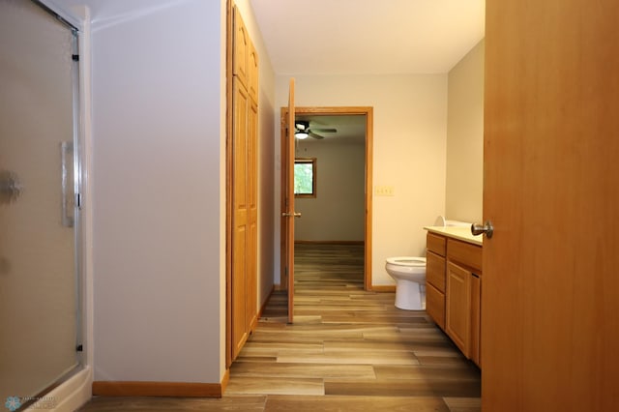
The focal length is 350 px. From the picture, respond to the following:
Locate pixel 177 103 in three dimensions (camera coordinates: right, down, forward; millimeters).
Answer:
(-671, -519, 1756)

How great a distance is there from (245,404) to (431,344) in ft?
4.56

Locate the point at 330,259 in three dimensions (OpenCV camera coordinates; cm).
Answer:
(37, 95, 609)

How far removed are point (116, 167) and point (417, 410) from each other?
1919 millimetres

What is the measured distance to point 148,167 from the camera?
177 centimetres

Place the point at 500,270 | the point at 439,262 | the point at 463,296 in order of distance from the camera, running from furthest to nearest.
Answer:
the point at 439,262
the point at 463,296
the point at 500,270

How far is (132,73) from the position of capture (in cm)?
175

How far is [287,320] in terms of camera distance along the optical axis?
2.91 m

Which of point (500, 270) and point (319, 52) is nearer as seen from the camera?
point (500, 270)

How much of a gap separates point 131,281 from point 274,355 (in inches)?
40.2

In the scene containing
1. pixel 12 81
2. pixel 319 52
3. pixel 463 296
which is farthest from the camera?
pixel 319 52

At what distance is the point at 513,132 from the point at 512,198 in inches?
7.8

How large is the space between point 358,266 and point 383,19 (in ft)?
12.0

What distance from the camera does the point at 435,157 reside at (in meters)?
3.89

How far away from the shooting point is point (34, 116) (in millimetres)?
1668

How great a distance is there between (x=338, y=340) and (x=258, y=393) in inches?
32.8

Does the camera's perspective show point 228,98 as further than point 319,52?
No

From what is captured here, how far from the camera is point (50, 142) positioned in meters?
1.71

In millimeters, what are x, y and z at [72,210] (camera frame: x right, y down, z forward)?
(-1196, 22, 1739)

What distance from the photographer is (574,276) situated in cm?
77

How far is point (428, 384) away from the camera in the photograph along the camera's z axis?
1.91m

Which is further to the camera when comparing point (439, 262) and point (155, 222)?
point (439, 262)

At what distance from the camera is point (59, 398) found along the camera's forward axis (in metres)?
1.58
